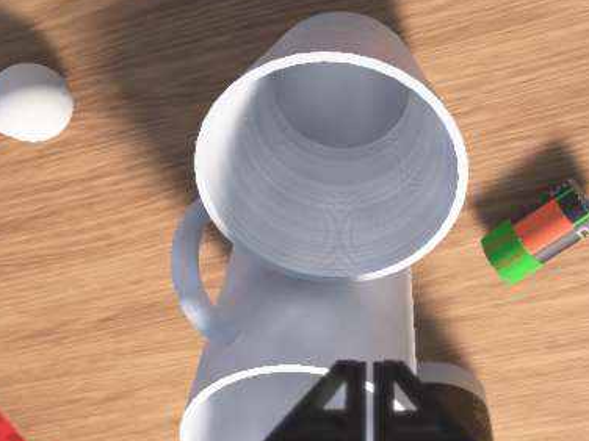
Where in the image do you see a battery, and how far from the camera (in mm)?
(542, 232), 290 mm

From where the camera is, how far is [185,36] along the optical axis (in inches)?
11.04

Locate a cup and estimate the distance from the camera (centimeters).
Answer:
(332, 155), 29.5 centimeters

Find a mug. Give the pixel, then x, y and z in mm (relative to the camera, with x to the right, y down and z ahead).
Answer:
(278, 341), at (-5, 42, 238)

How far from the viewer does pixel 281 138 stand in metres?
0.29

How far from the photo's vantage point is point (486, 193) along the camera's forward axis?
0.31 meters

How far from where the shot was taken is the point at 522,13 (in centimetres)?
25.8

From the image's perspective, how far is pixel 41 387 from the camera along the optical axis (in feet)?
1.39

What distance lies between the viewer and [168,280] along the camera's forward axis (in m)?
0.36

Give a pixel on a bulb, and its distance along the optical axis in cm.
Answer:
(19, 105), 27.3 cm

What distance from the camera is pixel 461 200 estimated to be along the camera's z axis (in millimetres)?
224

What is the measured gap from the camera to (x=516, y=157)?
0.970 feet
